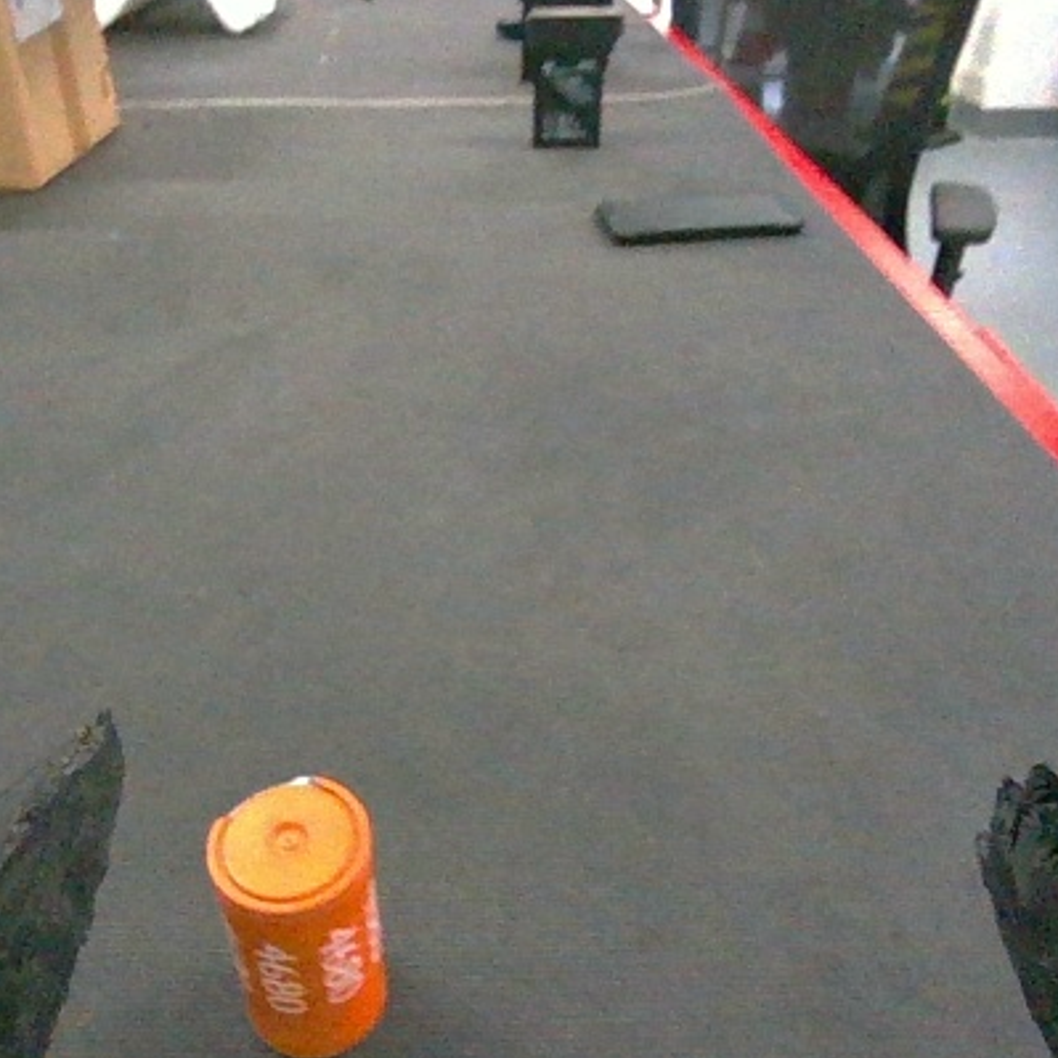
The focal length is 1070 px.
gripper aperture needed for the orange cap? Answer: approx. 0.040 m
